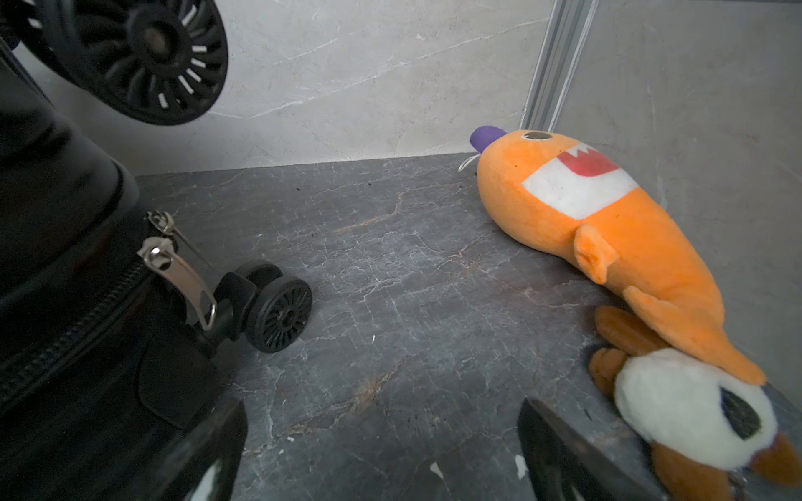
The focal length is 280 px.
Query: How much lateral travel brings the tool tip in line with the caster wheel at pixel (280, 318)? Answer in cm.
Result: left by 7.3 centimeters
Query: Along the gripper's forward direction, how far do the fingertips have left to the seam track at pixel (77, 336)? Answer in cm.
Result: approx. 1.0 centimeters
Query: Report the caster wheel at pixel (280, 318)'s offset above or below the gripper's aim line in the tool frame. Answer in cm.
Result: down by 3.4 centimeters
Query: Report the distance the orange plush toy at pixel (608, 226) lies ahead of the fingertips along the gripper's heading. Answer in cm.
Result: approx. 13.5 centimeters
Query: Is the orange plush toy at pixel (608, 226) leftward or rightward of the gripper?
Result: right
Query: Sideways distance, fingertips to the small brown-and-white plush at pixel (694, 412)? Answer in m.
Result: right by 0.160 meters
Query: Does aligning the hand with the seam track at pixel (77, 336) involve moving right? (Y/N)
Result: N
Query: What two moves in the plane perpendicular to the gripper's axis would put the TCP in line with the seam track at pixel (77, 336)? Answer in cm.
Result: left by 10.7 centimeters, then up by 2.0 centimeters
